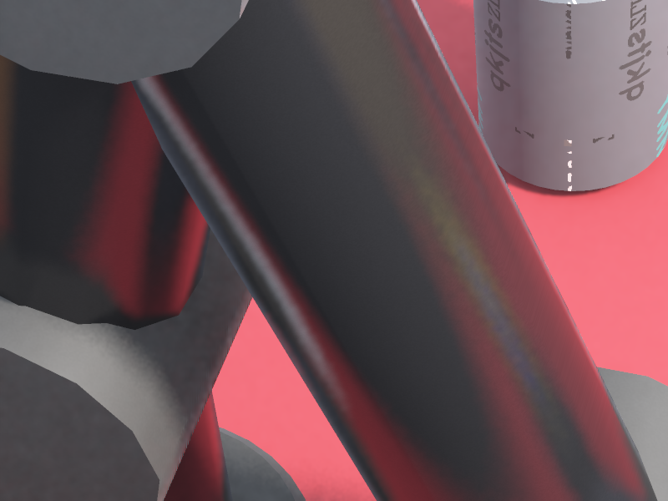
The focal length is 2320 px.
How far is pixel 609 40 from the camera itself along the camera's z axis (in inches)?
33.33

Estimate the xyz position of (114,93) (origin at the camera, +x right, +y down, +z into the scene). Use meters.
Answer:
(-0.052, -0.037, 0.548)

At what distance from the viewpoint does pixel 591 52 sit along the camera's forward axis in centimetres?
84.9

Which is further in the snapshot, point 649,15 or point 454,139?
point 649,15

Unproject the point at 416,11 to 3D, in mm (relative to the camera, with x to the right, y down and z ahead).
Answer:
(20, -58, 558)

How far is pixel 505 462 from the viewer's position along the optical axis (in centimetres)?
61.4

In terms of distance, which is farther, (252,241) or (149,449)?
(149,449)

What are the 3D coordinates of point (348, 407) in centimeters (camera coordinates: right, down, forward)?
(0.4, 4.1, 60.7)

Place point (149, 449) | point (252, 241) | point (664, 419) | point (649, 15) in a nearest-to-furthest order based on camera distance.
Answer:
point (252, 241) → point (149, 449) → point (664, 419) → point (649, 15)

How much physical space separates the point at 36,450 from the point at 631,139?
0.332 m

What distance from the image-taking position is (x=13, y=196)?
1.921 ft

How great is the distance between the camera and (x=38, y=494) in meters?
0.658

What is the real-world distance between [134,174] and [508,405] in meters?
0.115

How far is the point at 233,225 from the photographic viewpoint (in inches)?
22.33

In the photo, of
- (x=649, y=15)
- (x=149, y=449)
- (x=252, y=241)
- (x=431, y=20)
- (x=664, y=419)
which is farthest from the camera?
(x=431, y=20)

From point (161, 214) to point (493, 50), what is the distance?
0.303m

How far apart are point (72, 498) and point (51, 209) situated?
0.349ft

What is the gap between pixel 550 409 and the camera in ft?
2.016

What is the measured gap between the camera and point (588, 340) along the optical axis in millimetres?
862

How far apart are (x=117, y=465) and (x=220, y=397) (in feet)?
0.735

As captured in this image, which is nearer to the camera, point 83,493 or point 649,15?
point 83,493

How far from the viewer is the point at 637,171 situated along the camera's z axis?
90.6cm

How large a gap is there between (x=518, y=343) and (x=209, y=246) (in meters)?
0.105
